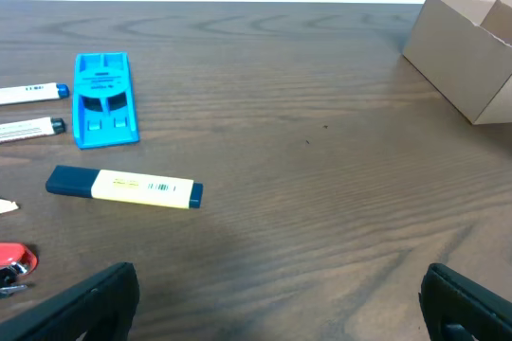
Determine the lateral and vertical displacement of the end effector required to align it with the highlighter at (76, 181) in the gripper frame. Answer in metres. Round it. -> left by 0.15 m, down by 0.04 m
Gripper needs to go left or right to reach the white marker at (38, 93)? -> left
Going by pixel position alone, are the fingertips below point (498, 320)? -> no
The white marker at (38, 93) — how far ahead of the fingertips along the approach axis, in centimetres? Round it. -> 24 cm
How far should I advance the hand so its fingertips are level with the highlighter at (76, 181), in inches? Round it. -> 5 in
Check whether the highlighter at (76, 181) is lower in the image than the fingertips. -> no
